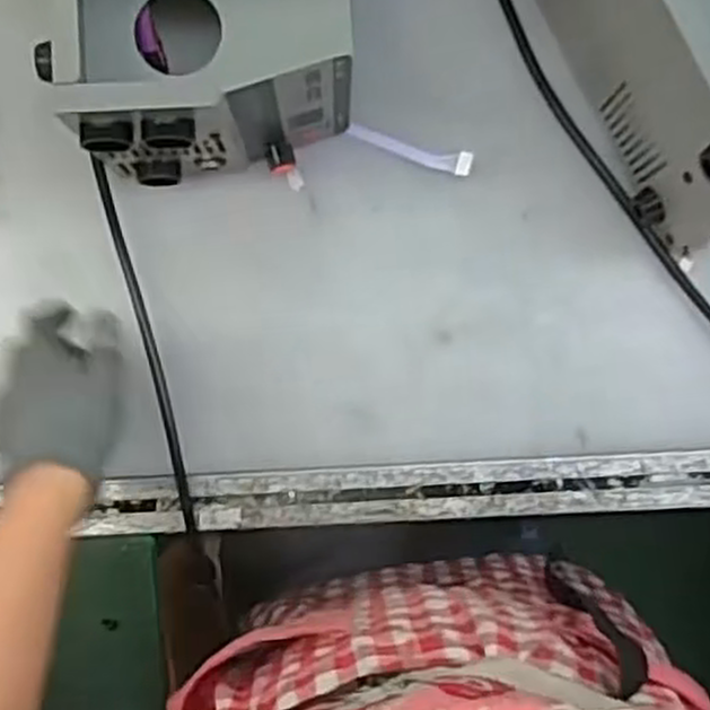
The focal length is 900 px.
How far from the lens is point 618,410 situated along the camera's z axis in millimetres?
645

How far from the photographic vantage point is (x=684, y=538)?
1370 millimetres

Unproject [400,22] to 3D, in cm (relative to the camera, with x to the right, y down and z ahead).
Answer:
(3.0, -23.1, 63.7)

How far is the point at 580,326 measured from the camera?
64.4 centimetres

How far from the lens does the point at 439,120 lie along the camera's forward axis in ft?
2.087

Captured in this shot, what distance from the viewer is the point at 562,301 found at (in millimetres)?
642

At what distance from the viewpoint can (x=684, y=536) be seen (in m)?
1.370

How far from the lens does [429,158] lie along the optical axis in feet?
2.070

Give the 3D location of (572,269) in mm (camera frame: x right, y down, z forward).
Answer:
(150, -59, 641)

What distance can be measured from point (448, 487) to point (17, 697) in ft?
1.095

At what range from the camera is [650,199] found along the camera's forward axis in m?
0.626

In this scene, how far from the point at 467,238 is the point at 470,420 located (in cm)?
12.7

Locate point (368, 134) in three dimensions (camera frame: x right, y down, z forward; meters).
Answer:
(0.008, -0.153, 0.634)

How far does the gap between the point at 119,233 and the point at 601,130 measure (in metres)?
0.340

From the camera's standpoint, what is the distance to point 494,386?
2.113 ft
